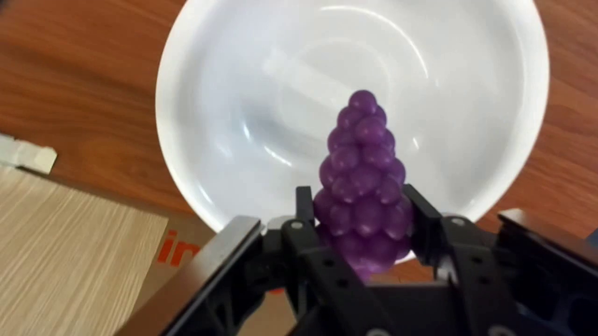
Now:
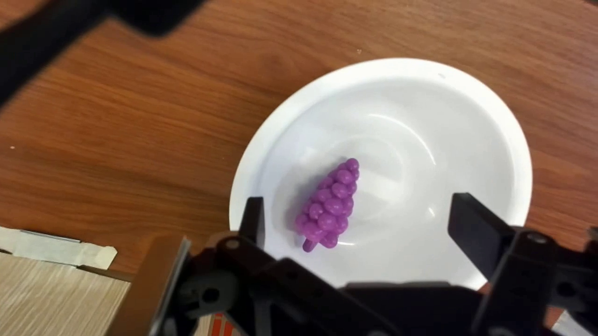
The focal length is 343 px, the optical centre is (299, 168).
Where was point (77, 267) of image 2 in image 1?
[16, 167]
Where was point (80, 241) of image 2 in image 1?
[15, 138]
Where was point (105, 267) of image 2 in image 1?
[47, 170]
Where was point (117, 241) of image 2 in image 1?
[57, 143]
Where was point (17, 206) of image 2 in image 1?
out of view
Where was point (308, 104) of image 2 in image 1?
out of view
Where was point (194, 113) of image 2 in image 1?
out of view
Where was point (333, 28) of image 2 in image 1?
out of view
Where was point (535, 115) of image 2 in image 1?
[569, 33]
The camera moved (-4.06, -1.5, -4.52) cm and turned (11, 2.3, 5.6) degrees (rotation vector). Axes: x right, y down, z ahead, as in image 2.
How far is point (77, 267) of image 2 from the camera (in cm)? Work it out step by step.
Same point in image 1: (16, 167)
Lens distortion: small
Corrected for the turn = (16, 167) rotated by (-11, -2.3, -5.6) degrees = (-11, 265)
Parallax in x = -11 - 77 = -88 px
Pixels from centre = -11 - 299 = -310 px
Depth = (focal length · move right - pixels from centre · move ahead) / parallax = (343 · (-4.06) - (-310) · (-4.52)) / (-88) = (-1392.58 - 1401.2) / (-88) = -2793.78 / (-88) = 31.7 cm
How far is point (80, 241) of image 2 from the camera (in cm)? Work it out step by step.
Same point in image 1: (15, 138)
Lens distortion: small
Corrected for the turn = (15, 138) rotated by (-11, -2.3, -5.6) degrees = (-10, 234)
Parallax in x = -10 - 80 = -90 px
Pixels from centre = -10 - 299 = -309 px
Depth = (focal length · move right - pixels from centre · move ahead) / parallax = (343 · (-4.06) - (-309) · (-4.52)) / (-90) = (-1392.58 - 1396.68) / (-90) = -2789.26 / (-90) = 31.0 cm
